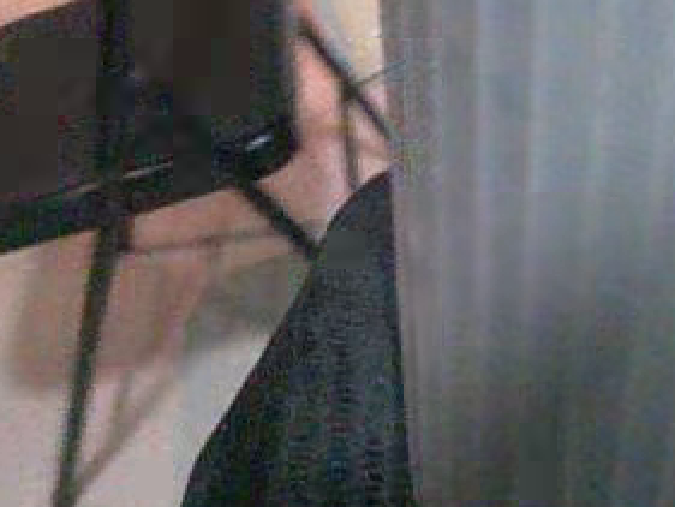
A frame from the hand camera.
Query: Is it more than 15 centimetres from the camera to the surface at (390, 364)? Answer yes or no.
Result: no
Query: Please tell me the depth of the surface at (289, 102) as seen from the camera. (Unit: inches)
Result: 32.8 inches
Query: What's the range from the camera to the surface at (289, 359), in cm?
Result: 6.7 centimetres
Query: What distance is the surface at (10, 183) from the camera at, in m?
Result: 0.871 metres
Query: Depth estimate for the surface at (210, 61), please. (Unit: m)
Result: 0.899 metres
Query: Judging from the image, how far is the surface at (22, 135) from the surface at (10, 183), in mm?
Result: 66 millimetres
